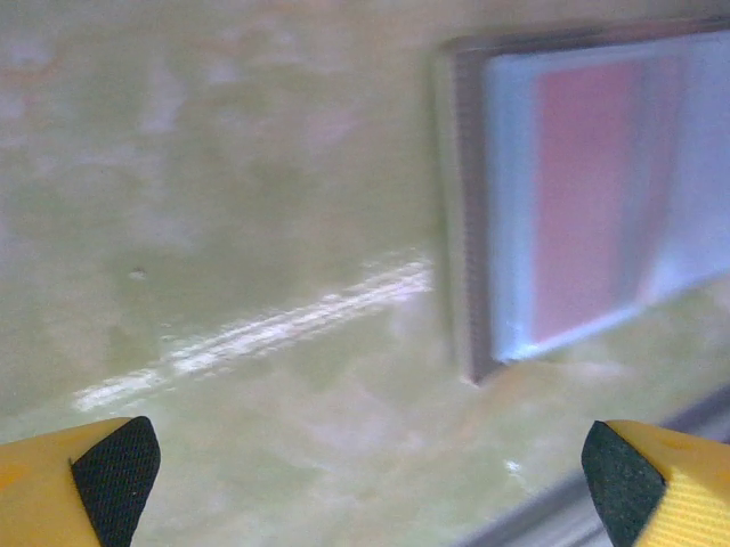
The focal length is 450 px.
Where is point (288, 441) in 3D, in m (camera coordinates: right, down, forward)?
(-0.024, 0.051, 0.136)

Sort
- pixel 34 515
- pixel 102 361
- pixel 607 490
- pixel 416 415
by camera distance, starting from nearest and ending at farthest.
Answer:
pixel 34 515
pixel 607 490
pixel 102 361
pixel 416 415

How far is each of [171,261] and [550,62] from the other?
113 mm

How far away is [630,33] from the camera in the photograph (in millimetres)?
140

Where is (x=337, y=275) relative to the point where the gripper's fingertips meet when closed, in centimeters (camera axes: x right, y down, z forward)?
(-0.9, -2.9, 3.1)

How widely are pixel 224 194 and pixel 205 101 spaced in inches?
0.82

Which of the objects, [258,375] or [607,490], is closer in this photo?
[607,490]

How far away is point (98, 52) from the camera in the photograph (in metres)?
0.090

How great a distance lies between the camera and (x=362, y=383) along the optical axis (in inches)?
5.55

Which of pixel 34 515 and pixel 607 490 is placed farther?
pixel 607 490

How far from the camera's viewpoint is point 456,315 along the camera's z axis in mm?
148

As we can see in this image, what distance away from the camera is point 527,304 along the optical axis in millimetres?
147

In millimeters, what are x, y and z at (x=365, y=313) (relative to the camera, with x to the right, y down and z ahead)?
(0, 12, 134)

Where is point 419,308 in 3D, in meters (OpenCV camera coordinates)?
(0.017, 0.011, 0.141)

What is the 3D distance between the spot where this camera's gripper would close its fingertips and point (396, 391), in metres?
0.054

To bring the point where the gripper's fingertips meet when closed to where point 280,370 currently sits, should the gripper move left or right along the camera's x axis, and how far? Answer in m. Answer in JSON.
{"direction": "left", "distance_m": 0.025}

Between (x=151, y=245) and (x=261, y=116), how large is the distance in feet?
0.131

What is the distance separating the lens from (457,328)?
0.492 ft

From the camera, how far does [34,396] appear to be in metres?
0.104

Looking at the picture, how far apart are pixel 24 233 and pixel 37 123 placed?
0.023 meters

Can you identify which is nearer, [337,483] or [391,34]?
[391,34]

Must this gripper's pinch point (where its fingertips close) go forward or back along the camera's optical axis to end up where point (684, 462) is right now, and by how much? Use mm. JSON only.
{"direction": "back", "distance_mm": 26}

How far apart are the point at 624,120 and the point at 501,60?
1.99 inches

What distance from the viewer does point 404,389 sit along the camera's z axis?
14.9cm

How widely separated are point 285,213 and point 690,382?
0.225m

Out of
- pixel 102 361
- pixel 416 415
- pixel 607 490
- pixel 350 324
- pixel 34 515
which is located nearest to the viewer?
pixel 34 515

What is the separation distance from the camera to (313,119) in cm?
11.1
